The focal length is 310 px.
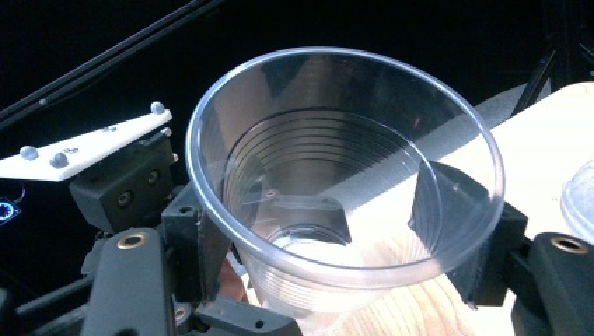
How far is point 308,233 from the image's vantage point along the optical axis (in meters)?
0.157

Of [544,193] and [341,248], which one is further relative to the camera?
[544,193]

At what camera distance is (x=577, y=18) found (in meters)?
1.051

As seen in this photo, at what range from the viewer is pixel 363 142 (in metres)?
0.130

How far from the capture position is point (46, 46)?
0.662 meters

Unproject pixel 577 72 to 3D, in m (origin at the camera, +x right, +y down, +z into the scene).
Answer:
(1.034, -0.351, 1.113)

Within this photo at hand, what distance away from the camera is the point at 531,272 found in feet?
0.225

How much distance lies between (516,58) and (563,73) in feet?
0.550

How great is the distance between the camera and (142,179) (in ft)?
0.527

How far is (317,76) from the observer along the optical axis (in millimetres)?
111

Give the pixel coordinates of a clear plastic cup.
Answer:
(346, 182)

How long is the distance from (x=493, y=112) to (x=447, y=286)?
125.9cm

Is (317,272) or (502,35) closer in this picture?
(317,272)

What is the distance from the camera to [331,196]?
0.148 m

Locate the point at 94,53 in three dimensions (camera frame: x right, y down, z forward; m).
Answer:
(-0.465, -0.262, 0.696)

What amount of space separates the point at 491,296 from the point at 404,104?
0.205 feet

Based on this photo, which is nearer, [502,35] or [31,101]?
[31,101]

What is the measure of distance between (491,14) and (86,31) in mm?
1267
